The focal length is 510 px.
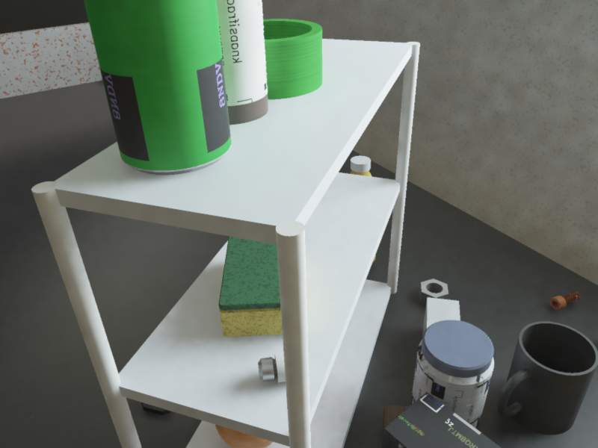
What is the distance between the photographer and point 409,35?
3.661 ft

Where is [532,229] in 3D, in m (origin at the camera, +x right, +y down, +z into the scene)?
(0.454, 0.011, 0.997)

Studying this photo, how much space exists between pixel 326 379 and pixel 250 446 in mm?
161

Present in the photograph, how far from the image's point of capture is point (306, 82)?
445 millimetres

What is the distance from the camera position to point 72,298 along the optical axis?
354 millimetres

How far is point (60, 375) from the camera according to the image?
0.667m

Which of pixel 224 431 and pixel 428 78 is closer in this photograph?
pixel 224 431

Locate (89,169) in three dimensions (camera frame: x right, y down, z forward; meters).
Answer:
(-0.137, -0.035, 0.334)

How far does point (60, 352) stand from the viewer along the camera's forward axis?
70.3cm

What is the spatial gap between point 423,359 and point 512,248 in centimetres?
41.6

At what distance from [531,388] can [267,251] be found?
1.066 feet

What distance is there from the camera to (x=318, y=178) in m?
0.314

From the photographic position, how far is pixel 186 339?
45.0cm

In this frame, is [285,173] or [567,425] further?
[567,425]

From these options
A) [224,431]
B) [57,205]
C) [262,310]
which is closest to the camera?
[57,205]

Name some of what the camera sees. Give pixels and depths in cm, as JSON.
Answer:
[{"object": "mug", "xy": [546, 387], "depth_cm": 54.0}, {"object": "jar", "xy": [455, 367], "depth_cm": 51.4}, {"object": "bolt", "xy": [563, 300], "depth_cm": 73.6}, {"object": "nut", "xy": [433, 290], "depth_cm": 78.1}]

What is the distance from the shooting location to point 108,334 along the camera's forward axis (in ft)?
2.393

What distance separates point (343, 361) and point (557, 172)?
548 mm
